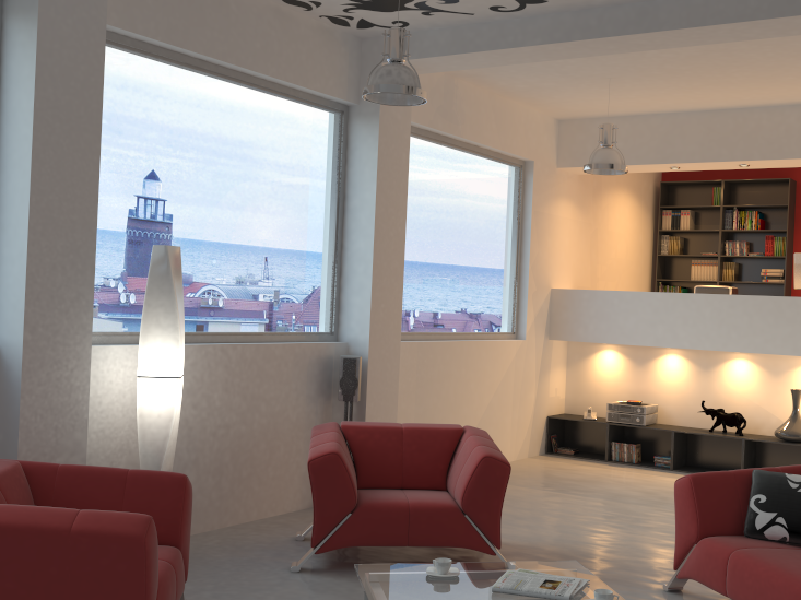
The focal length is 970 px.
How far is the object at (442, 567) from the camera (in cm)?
441.4
